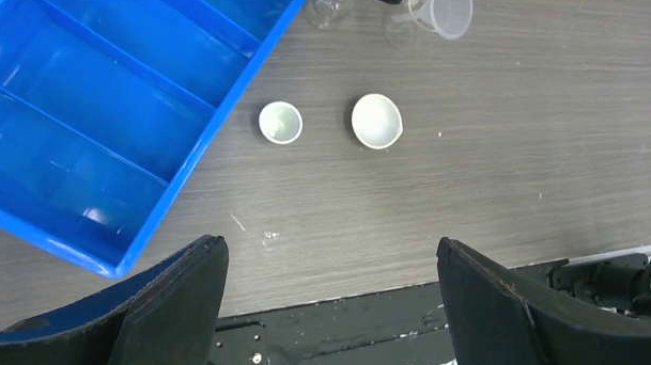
I need the blue divided bin at (137, 34) lined up with the gripper without moving the gripper. Should I move it left or right, as it appears in the image?
Right
Say the robot moves its gripper 0.5 metres forward in the direction it's pointing. Would the fingertips end up past where they'd be level with the blue divided bin at (137, 34)?
Yes
